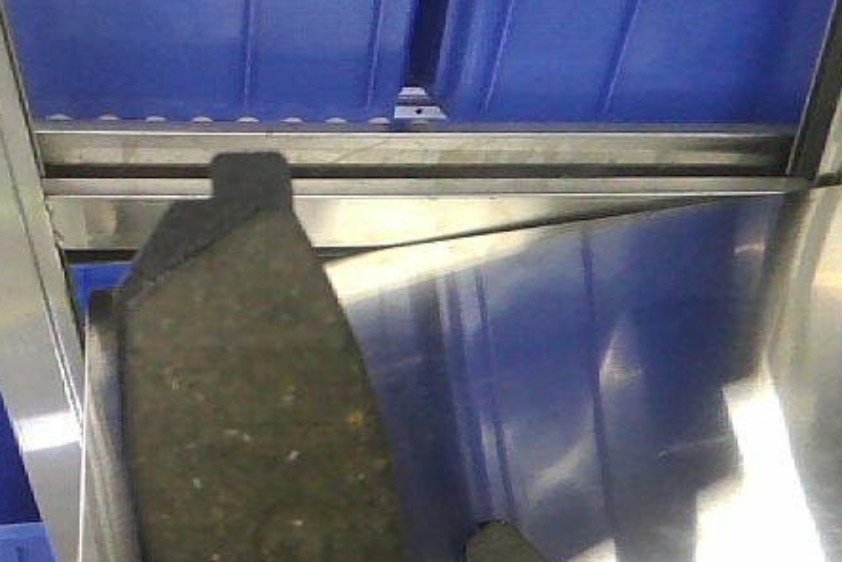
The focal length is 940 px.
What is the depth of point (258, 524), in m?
0.108
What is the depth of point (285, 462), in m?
0.109
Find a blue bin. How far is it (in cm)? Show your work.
Location: (537, 50)
Endpoints: (440, 52), (820, 52)
Size in the image = 820 - 440 = 380 px
Real size ~ 27.7 cm
Distance = focal length * real size / size in the image = 940 * 27.7 / 380 = 68.5 cm
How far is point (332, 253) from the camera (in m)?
0.678
